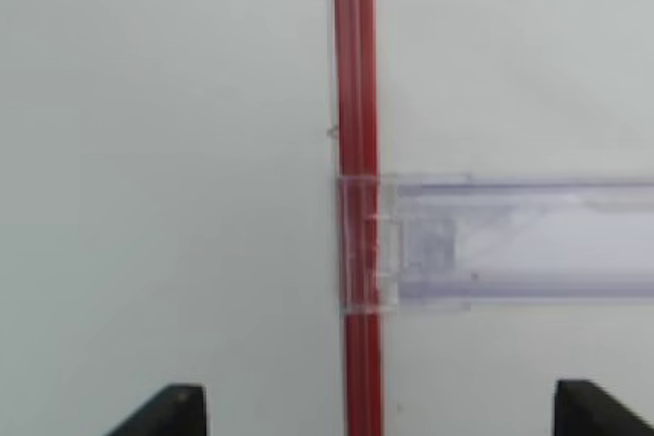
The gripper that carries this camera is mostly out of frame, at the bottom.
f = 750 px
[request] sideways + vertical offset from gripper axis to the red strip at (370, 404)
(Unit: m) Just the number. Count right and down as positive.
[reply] -0.001, 0.053
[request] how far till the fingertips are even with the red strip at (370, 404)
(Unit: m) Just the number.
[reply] 0.093
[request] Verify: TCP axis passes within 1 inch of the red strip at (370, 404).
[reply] No.
